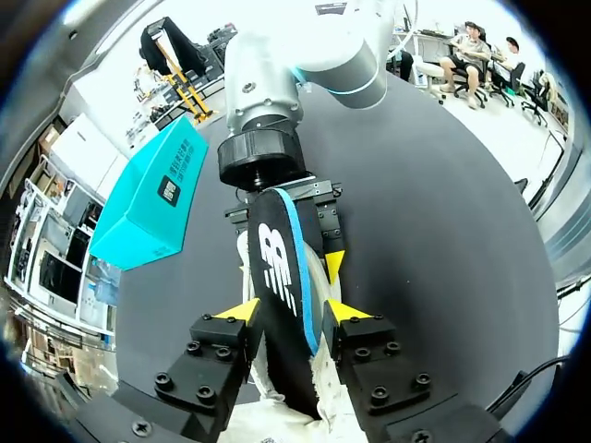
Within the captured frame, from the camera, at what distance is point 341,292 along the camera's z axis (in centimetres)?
21.6

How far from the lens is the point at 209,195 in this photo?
0.398 m

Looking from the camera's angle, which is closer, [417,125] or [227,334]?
[227,334]

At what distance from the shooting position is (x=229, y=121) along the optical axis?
198 mm

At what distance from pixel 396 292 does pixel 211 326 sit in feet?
0.646

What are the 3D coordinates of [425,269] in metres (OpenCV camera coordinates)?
(0.157, 0.052, 0.192)

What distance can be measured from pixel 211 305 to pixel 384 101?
22.44 inches

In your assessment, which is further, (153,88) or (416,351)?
(153,88)

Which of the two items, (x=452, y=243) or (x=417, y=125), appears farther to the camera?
(x=417, y=125)

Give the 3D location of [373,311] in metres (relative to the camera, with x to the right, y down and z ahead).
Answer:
(0.089, 0.096, 0.192)

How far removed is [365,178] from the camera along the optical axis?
0.931 feet

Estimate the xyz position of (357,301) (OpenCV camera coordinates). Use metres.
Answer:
(0.073, 0.086, 0.204)

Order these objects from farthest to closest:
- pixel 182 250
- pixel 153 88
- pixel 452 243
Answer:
1. pixel 153 88
2. pixel 182 250
3. pixel 452 243

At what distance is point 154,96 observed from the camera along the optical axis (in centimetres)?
188.7

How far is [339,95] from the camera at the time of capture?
240 mm

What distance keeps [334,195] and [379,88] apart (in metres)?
0.198

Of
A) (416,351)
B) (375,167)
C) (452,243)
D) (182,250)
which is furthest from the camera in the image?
(182,250)

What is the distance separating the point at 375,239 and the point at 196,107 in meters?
2.995

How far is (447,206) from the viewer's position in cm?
21.4

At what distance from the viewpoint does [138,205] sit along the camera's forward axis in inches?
10.12

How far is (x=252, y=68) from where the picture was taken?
17.7cm

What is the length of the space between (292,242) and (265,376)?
4.03 inches

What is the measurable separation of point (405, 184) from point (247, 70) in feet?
0.886
